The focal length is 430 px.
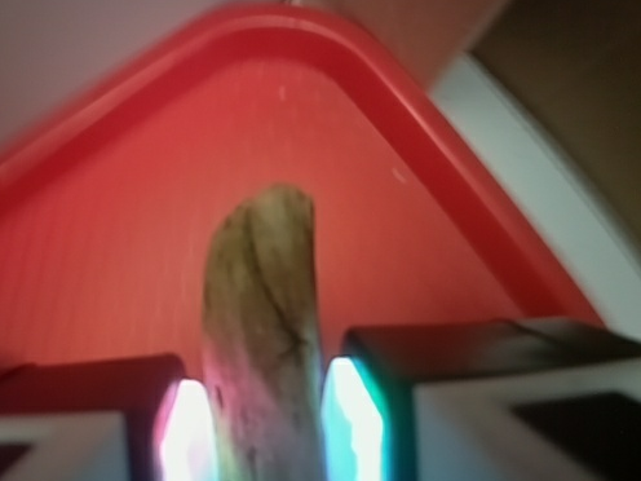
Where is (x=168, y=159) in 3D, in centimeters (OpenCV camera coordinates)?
(-5.9, -3.2, 16.0)

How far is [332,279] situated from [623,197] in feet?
0.421

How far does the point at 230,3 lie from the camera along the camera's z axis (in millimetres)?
160

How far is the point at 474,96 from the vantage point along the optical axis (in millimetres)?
188

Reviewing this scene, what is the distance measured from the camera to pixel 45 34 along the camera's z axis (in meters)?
0.120

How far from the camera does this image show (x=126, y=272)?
0.153m

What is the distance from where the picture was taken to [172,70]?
0.510 feet

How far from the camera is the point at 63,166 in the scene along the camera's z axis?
0.150m

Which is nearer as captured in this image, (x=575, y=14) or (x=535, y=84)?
(x=575, y=14)

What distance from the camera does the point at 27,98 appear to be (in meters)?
0.132

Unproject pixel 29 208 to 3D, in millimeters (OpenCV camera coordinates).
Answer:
(-111, -12, 149)

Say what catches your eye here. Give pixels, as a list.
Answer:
- wood chip (262,360)

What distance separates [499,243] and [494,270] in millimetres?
12

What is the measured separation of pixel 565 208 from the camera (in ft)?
0.614

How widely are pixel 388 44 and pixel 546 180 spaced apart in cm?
8.9

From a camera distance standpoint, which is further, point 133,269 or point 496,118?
point 496,118

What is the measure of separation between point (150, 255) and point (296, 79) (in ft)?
0.299
